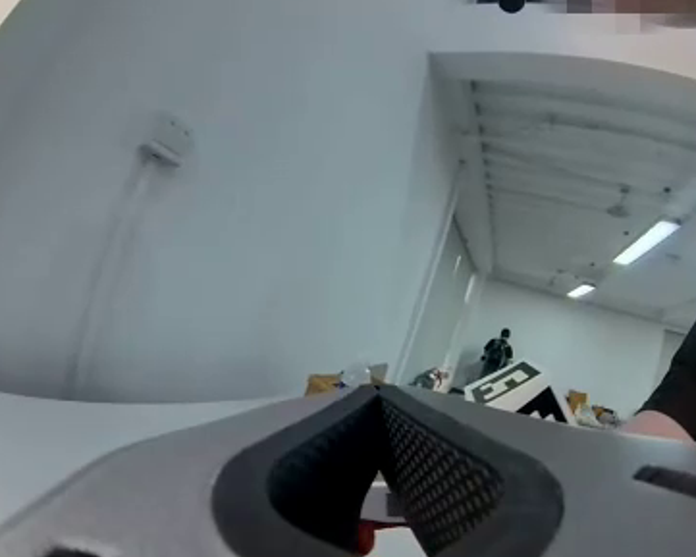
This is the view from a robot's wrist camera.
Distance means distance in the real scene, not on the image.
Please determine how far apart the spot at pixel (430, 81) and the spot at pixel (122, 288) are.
5.3 feet
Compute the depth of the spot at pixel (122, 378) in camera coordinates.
1.8 feet
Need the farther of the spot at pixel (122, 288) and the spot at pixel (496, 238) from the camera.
the spot at pixel (496, 238)
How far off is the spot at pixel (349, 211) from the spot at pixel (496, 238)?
11.0 feet
